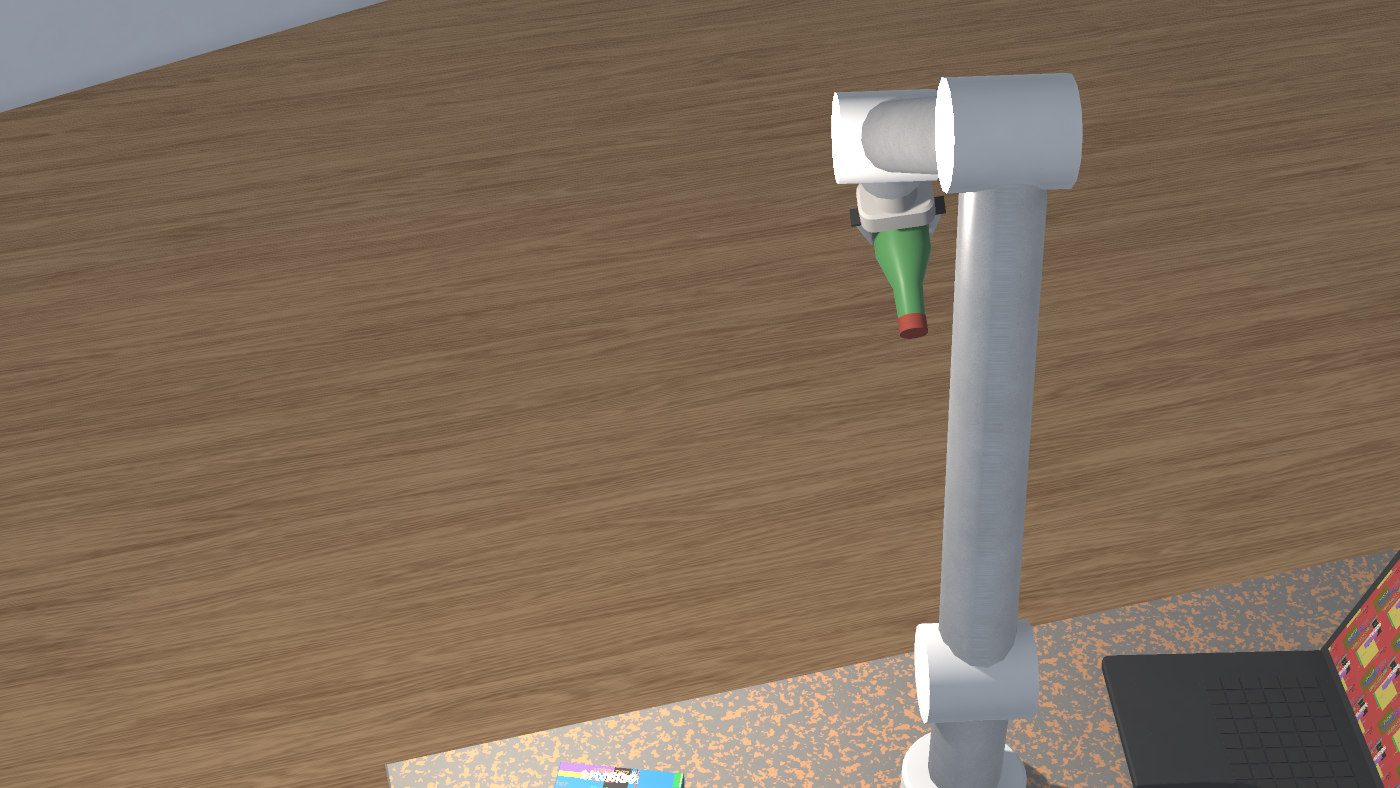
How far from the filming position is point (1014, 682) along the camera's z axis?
62.69 inches

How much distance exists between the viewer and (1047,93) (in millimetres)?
1364

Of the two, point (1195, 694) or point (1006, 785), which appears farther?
point (1195, 694)

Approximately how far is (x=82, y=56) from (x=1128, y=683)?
3493 millimetres

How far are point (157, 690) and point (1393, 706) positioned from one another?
194.7cm

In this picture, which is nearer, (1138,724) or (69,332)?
(1138,724)

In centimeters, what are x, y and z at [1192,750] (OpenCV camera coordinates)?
(46.9, 34.0, 176.0)

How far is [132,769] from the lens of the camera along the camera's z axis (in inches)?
110.64

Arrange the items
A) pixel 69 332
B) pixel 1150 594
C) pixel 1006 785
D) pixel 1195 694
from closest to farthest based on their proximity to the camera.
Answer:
pixel 1006 785, pixel 1195 694, pixel 1150 594, pixel 69 332

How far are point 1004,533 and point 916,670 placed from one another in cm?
19.8

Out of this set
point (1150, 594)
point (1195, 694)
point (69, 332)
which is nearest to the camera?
point (1195, 694)

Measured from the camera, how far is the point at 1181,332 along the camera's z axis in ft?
12.056

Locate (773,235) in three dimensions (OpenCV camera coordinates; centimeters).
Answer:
(15.8, -34.2, 398.0)

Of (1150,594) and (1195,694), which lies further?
(1150,594)

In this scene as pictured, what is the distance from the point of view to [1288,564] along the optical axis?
3.135 meters

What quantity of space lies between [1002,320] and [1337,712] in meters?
0.641

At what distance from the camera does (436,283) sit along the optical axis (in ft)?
12.637

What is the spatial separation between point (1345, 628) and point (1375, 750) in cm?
14.1

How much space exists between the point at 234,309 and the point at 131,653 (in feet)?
3.221

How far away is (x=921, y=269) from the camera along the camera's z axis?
1.954 meters

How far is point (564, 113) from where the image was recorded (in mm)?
4424

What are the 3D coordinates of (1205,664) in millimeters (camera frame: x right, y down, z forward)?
(506, 271, 1849)

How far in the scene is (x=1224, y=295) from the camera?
12.386 ft
